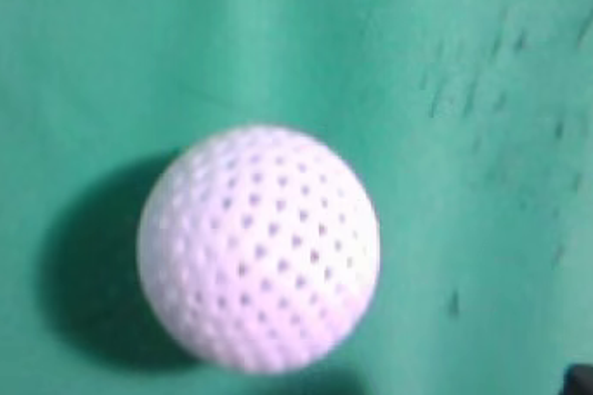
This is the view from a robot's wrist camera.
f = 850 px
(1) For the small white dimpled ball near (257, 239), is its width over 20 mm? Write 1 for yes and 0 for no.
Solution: 1
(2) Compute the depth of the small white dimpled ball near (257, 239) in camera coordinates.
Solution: 0.13 m
